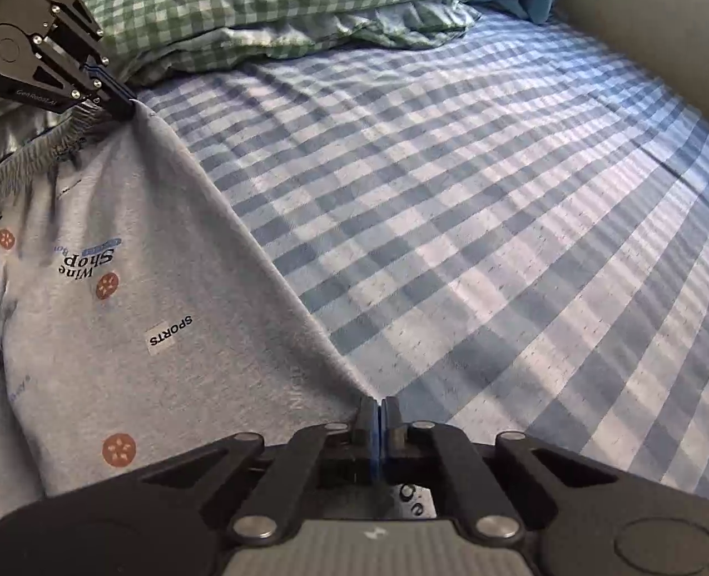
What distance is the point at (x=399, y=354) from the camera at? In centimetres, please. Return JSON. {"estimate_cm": 22.2}
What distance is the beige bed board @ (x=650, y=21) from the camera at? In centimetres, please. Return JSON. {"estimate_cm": 50.8}
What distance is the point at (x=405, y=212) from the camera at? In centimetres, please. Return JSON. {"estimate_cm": 28.2}
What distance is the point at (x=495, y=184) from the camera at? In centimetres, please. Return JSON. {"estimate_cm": 30.9}
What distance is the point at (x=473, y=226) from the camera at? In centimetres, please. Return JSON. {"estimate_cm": 28.1}
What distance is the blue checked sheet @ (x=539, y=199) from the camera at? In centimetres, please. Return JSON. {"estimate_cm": 30.6}
